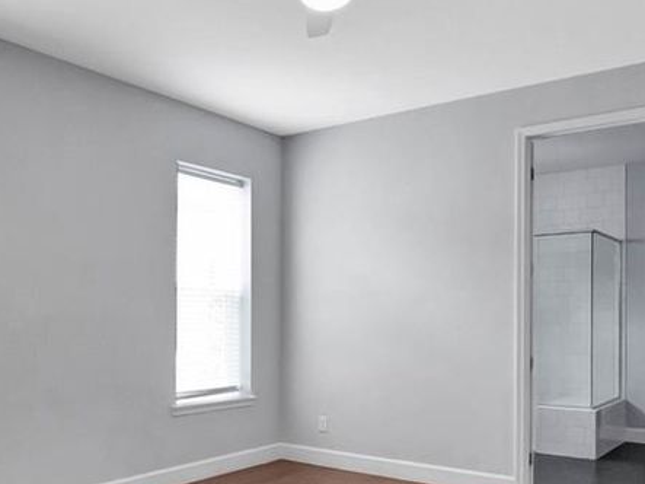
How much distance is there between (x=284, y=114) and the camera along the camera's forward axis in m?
5.73

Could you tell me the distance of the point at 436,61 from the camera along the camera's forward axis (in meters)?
4.67

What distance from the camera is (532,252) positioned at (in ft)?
17.1

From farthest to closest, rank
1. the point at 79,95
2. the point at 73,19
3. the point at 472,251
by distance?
the point at 472,251 → the point at 79,95 → the point at 73,19

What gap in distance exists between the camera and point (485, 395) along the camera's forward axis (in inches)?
204

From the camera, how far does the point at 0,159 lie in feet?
13.2

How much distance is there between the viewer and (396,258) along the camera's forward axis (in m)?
5.72

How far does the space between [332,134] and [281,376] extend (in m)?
2.06

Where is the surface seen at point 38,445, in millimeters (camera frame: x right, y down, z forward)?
(-1673, 1196, 4028)

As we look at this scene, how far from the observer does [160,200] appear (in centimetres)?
507

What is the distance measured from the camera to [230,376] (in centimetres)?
580

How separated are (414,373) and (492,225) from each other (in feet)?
3.99

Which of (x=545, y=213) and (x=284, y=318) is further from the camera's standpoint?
(x=545, y=213)

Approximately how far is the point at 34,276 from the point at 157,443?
1.52 meters

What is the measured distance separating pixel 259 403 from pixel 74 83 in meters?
2.89

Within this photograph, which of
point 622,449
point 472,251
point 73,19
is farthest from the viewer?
point 622,449

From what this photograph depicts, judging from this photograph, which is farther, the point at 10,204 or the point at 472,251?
the point at 472,251

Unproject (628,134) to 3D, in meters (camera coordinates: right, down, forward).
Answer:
(2.48, -0.84, 6.57)

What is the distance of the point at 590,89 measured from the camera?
199 inches

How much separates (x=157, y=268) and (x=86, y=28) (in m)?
1.70

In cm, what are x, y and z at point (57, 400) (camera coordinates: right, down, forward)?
(-160, 96, 418)

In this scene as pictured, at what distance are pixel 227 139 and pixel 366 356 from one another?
202 cm

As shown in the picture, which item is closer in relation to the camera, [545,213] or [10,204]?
[10,204]
